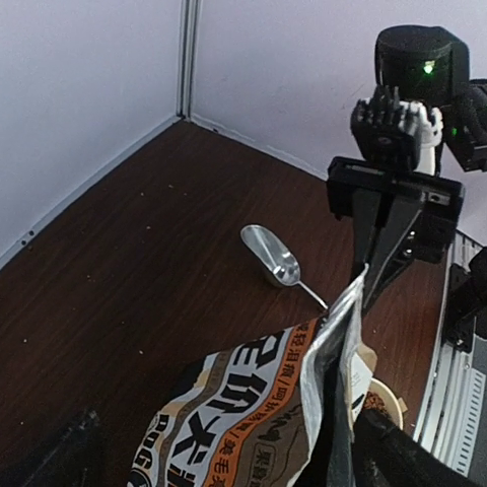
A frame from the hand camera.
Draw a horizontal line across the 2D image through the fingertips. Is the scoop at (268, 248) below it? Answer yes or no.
No.

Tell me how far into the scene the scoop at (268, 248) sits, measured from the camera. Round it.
Roughly 52 cm from the viewpoint.

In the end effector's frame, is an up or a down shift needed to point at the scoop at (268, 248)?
Move the gripper down.

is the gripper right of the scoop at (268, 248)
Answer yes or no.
no

